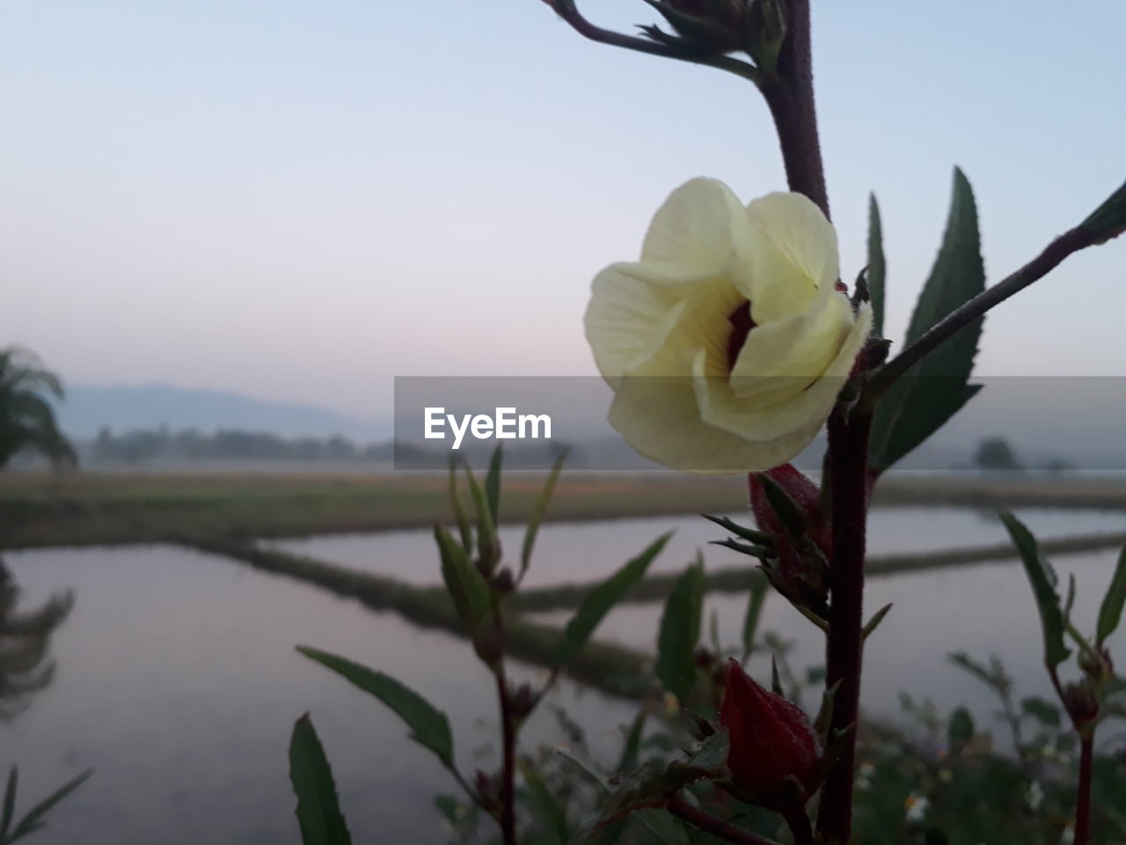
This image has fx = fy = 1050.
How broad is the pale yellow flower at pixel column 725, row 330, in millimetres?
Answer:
~64 millimetres.
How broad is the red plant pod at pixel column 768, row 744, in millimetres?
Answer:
~23 millimetres.
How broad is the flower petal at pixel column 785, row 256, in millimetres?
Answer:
~29 millimetres.
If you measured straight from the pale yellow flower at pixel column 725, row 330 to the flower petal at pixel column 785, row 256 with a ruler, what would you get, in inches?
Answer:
~0.9 inches.
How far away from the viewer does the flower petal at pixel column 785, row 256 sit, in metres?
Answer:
~0.234 metres.
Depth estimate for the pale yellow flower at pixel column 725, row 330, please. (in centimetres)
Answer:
~24.4 centimetres.
